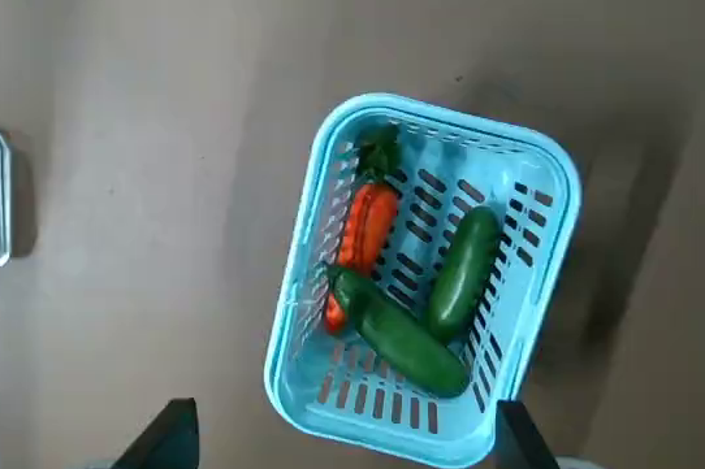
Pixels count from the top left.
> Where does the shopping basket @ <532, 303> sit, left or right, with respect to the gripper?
right
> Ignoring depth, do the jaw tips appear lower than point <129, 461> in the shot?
no
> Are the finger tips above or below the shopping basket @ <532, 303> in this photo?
below
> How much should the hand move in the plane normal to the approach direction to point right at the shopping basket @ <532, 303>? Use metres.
right: 0.127 / down: 0.030
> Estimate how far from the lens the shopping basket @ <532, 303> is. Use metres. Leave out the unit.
0.386
